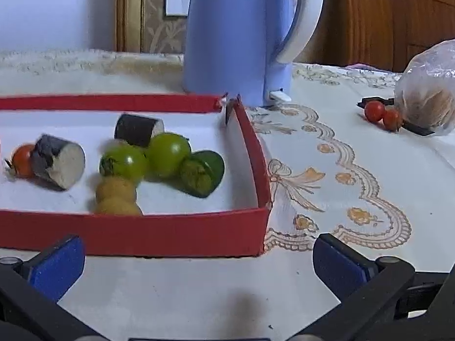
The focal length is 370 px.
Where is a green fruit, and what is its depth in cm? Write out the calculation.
Position in the image: (167, 150)
Opposite edges: (153, 171), (178, 134)
Span in pixels = √((178 - 153)² + (171 - 134)²) = 45 px
True span ≈ 3.4 cm
Distance from the camera = focal length × true span / span in pixels = 370 × 3.4 / 45 = 28.0 cm
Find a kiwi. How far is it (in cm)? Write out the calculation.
Position in the image: (118, 187)
Opposite edges: (96, 188), (136, 189)
Span in pixels = √((136 - 96)² + (189 - 188)²) = 40 px
True span ≈ 2.6 cm
Distance from the camera = focal length × true span / span in pixels = 370 × 2.6 / 40 = 24.1 cm
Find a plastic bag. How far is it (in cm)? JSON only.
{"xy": [438, 88], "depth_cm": 35.6}
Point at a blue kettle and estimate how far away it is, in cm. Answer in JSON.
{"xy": [245, 37], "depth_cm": 41.7}
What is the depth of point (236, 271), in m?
0.199
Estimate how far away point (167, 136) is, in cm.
27.9
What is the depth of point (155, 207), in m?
0.252
